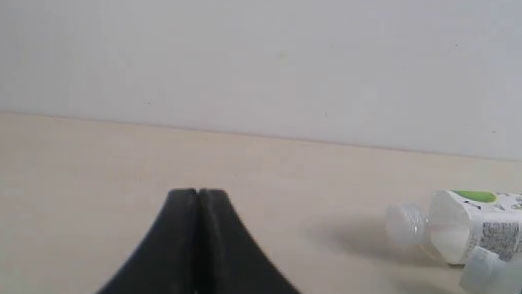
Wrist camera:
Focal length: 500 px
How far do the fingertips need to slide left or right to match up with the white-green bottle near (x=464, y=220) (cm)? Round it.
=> About 25cm right.
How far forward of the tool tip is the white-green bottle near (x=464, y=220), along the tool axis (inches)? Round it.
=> Close to 12in.
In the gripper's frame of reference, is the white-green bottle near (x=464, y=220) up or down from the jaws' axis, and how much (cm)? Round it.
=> It's 21cm down.
